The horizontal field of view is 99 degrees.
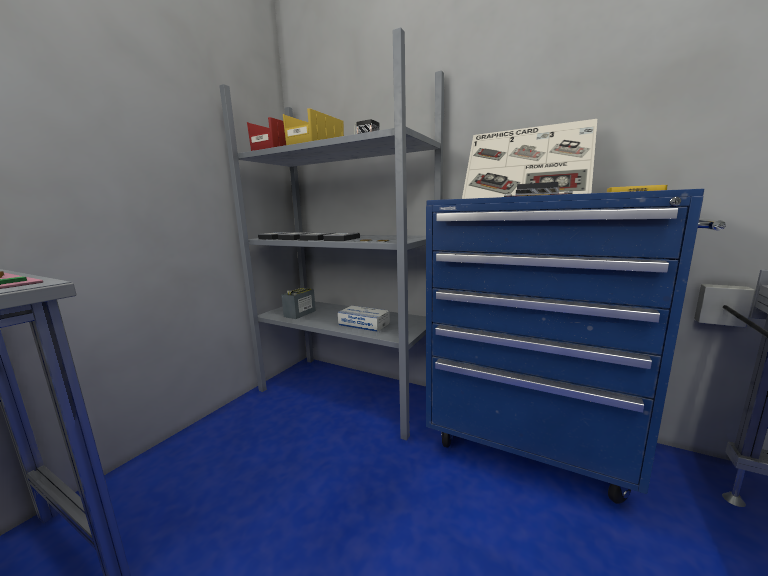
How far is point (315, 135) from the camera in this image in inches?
53.06

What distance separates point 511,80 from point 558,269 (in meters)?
0.848

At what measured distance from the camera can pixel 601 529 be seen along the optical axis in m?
0.977

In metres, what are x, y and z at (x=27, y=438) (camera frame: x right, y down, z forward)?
(-1.086, 0.459, 1.000)

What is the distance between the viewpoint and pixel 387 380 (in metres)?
1.866

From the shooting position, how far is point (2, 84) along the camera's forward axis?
3.079ft

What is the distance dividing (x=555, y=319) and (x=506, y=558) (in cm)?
67.6

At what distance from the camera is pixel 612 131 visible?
3.866 ft

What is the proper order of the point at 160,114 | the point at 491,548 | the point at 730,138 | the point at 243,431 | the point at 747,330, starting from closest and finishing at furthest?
the point at 491,548, the point at 730,138, the point at 747,330, the point at 160,114, the point at 243,431

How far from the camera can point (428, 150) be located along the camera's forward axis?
1508 millimetres

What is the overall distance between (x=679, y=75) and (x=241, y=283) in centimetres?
193.0

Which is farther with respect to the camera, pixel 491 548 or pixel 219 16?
pixel 219 16

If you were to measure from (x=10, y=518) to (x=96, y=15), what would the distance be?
1.654 meters

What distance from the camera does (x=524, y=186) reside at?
3.326ft

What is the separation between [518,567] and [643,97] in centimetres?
151.4

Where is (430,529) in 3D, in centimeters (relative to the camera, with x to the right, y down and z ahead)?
(14.1, 73.0, 99.2)

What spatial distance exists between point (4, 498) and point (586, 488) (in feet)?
6.120

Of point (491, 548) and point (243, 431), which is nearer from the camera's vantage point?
point (491, 548)

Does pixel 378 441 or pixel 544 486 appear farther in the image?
pixel 378 441

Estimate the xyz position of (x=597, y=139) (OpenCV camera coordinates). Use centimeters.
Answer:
(78.3, -54.5, 120.4)

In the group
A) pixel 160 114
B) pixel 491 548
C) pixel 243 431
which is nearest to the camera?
pixel 491 548

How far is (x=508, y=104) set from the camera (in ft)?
4.315

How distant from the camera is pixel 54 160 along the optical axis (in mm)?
1046
